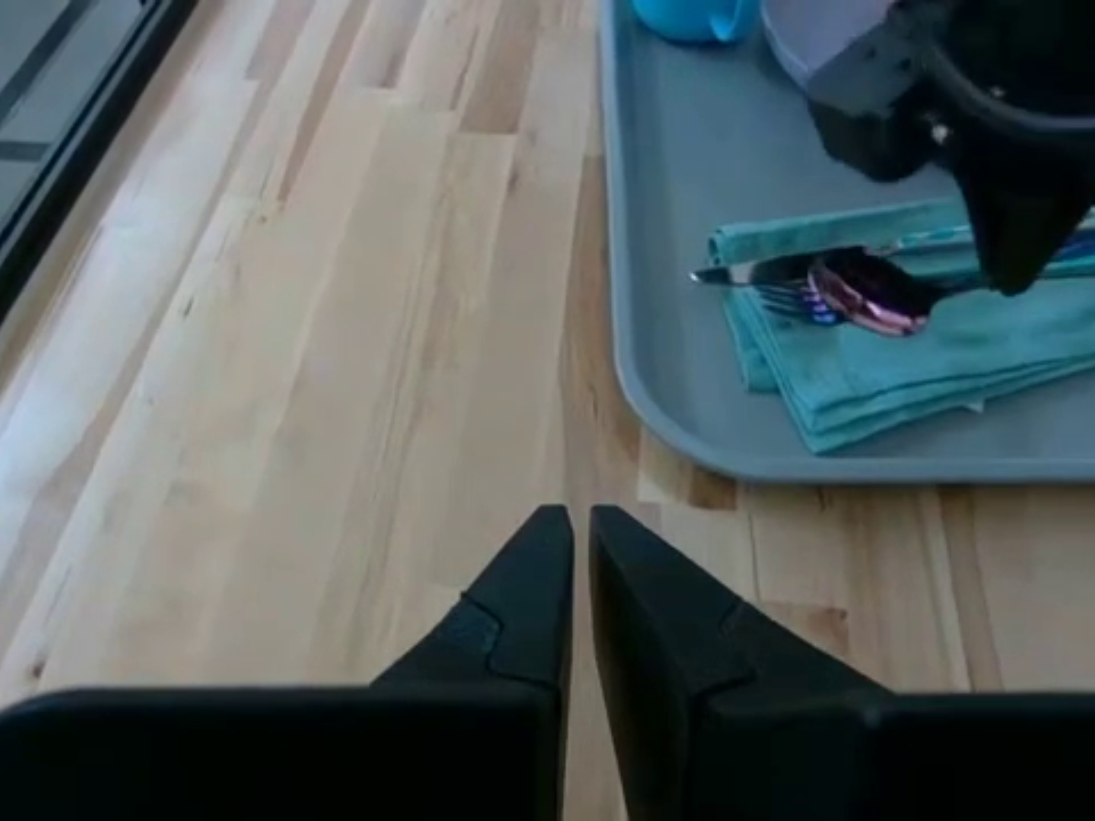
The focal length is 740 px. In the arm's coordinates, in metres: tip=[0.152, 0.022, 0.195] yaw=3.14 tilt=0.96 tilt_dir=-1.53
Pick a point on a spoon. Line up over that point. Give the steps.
Spoon: at (870, 290)
Going straight down, the gripper lands at: (588, 775)
Offset right in the image ≈ 0.151 m
Offset up in the image ≈ 0.211 m
Image right, in the arm's axes = (cos(yaw), sin(yaw)) = (cos(3.14), sin(3.14)) = (-1.000, 0.002)
Image up, in the arm's axes = (-sin(yaw), cos(yaw)) = (-0.002, -1.000)
Move = offset right × image right + offset up × image up = 0.151 × (-1.000, 0.002) + 0.211 × (-0.002, -1.000) = (-0.151, -0.211) m
New position = tip + move = (0.152, 0.022) + (-0.151, -0.211) = (0.001, -0.189) m
Length of the move = √((-0.151)² + (-0.211)²) = 0.259 m
Lined up already (within 0.02 m)? 0.259 ≥ 0.02, so no
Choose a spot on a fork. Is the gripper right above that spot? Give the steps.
Fork: at (795, 302)
Going straight down, the gripper lands at: (588, 775)
Offset right in the image ≈ 0.115 m
Offset up in the image ≈ 0.210 m
Image right, in the arm's axes = (cos(yaw), sin(yaw)) = (cos(3.14), sin(3.14)) = (-1.000, 0.002)
Image up, in the arm's axes = (-sin(yaw), cos(yaw)) = (-0.002, -1.000)
Move = offset right × image right + offset up × image up = 0.115 × (-1.000, 0.002) + 0.210 × (-0.002, -1.000) = (-0.115, -0.210) m
New position = tip + move = (0.152, 0.022) + (-0.115, -0.210) = (0.037, -0.188) m
Length of the move = √((-0.115)² + (-0.210)²) = 0.239 m
Lined up (within 0.02 m)? 0.239 ≥ 0.02, so no
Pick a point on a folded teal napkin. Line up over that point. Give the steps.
Folded teal napkin: at (972, 343)
Going straight down, the gripper lands at: (588, 775)
Offset right in the image ≈ 0.196 m
Offset up in the image ≈ 0.184 m
Image right, in the arm's axes = (cos(yaw), sin(yaw)) = (cos(3.14), sin(3.14)) = (-1.000, 0.002)
Image up, in the arm's axes = (-sin(yaw), cos(yaw)) = (-0.002, -1.000)
Move = offset right × image right + offset up × image up = 0.196 × (-1.000, 0.002) + 0.184 × (-0.002, -1.000) = (-0.196, -0.184) m
New position = tip + move = (0.152, 0.022) + (-0.196, -0.184) = (-0.044, -0.162) m
Length of the move = √((-0.196)² + (-0.184)²) = 0.269 m
Lined up already (within 0.02 m)? 0.269 ≥ 0.02, so no
